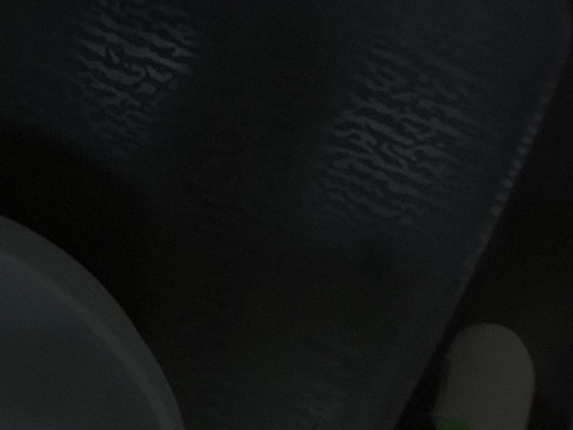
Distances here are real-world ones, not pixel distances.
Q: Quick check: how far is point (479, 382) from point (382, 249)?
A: Around 4.6 cm.
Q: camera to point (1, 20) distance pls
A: It's roughly 15.6 cm from the lens.
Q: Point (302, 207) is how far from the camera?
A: 17.5 cm, roughly.
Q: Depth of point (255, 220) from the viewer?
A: About 17.5 cm from the camera.
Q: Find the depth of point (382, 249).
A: 17.9 cm from the camera.
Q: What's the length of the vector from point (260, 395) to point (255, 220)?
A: About 4.6 cm apart.
